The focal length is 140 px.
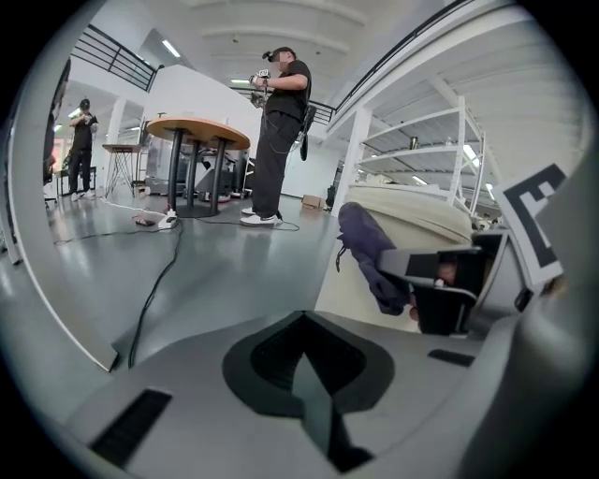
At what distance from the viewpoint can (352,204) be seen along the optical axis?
0.203 meters

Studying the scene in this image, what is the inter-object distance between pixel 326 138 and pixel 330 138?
175 mm

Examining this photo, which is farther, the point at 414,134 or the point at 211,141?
the point at 414,134

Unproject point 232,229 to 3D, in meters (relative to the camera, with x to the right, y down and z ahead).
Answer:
(-0.508, -0.083, 0.994)

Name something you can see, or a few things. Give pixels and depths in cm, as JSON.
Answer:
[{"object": "cloth", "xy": [368, 245], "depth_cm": 16.2}]

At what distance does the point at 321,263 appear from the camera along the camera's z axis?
828 millimetres

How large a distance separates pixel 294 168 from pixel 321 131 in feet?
5.771

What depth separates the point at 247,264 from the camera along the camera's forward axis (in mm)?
634

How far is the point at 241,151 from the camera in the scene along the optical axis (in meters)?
2.238

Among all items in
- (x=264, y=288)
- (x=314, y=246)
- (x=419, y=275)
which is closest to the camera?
(x=419, y=275)

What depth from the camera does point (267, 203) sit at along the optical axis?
3.848ft

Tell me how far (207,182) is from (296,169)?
14.361 feet

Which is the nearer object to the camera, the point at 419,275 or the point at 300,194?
the point at 419,275

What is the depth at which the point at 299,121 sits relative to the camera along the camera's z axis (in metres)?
0.986

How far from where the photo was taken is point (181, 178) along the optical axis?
1.607 meters

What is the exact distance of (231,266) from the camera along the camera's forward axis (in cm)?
58.5

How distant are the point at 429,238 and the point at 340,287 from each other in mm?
229

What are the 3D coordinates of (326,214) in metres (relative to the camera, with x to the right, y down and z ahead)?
(0.523, -0.537, 2.846)
